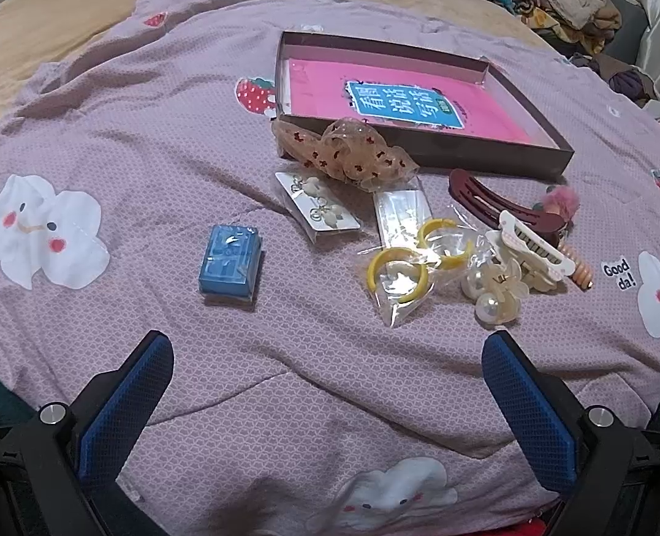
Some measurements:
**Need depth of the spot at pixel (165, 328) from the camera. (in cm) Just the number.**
20.9

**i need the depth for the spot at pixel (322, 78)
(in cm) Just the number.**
40.5

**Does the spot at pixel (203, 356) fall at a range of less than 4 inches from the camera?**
No.

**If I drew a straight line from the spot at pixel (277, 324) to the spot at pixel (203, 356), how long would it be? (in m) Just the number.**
0.048

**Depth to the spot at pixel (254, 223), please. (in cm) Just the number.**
25.9

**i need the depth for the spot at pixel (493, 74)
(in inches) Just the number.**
17.9

